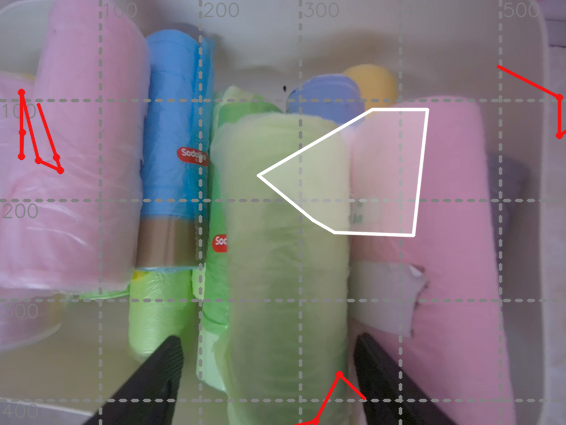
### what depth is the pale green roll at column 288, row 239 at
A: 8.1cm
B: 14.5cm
A

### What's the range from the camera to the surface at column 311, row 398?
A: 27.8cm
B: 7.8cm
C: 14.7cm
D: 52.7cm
B

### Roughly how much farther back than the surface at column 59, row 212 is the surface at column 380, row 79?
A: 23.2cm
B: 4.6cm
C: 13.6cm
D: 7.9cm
D

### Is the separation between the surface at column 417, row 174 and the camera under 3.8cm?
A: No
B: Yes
A

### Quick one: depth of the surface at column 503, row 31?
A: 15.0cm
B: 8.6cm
A

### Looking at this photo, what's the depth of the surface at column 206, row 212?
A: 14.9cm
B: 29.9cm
A

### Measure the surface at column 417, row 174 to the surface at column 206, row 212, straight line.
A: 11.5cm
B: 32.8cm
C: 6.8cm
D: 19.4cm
A

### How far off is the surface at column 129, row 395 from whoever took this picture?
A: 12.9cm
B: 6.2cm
B

